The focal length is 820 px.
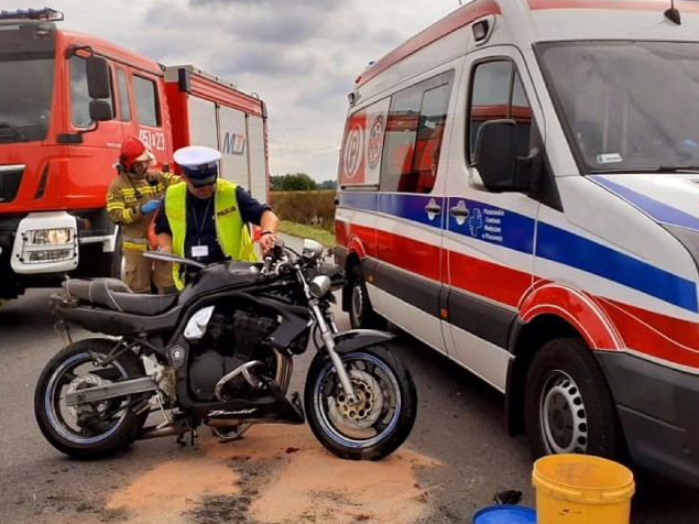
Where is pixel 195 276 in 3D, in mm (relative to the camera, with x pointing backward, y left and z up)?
(-4726, 897, -86)

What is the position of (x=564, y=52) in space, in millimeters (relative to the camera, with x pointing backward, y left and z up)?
(-4350, -1134, 1110)

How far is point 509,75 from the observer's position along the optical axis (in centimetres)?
456

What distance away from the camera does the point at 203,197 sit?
5285 mm

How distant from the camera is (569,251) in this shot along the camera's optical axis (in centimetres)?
386

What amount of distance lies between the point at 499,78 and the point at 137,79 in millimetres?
6020

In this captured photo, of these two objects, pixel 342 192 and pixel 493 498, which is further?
pixel 342 192

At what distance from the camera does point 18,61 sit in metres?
7.96

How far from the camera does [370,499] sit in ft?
13.5

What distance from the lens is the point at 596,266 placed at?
12.1ft

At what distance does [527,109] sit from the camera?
4.32 metres

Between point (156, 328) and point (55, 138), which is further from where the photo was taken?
point (55, 138)

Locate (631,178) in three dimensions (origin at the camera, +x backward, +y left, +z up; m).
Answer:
(-3.77, -1.29, 0.38)

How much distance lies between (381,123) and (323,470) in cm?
353

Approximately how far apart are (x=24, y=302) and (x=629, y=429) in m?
9.68

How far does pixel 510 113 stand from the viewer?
4.52m

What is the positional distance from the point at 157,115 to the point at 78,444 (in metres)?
6.23

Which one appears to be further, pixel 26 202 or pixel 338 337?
pixel 26 202

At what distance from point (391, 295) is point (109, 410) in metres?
2.61

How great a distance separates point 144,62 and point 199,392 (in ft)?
21.4

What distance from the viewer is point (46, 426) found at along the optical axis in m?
4.72

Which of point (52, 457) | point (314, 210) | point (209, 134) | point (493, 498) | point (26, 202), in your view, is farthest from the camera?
point (314, 210)

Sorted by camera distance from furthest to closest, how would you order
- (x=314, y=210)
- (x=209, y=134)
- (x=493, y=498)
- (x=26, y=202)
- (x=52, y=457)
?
1. (x=314, y=210)
2. (x=209, y=134)
3. (x=26, y=202)
4. (x=52, y=457)
5. (x=493, y=498)
